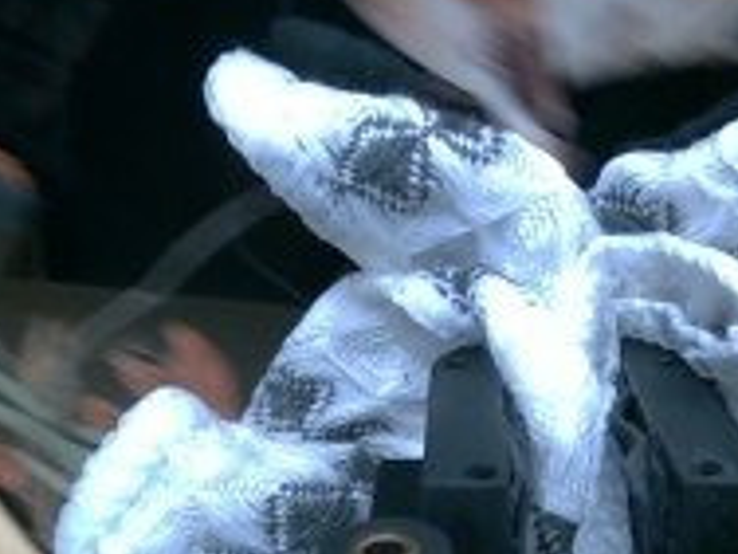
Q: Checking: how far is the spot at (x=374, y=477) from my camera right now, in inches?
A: 4 inches
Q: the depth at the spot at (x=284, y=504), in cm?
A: 9 centimeters
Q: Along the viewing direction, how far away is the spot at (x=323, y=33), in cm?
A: 9 centimeters
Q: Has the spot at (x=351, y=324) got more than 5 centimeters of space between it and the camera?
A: yes
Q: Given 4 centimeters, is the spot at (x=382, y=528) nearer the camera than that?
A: no
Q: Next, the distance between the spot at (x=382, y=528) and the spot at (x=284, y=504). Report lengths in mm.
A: 24 millimeters
